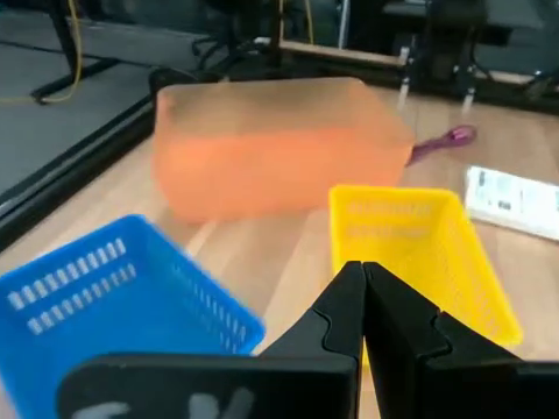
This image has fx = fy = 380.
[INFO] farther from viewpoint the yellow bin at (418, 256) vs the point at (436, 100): point at (436, 100)
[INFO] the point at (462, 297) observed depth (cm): 28.0
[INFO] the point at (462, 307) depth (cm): 27.8
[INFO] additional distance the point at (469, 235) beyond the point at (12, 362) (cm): 5.6
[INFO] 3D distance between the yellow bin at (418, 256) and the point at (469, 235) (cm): 6.4
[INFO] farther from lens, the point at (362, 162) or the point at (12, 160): point at (12, 160)
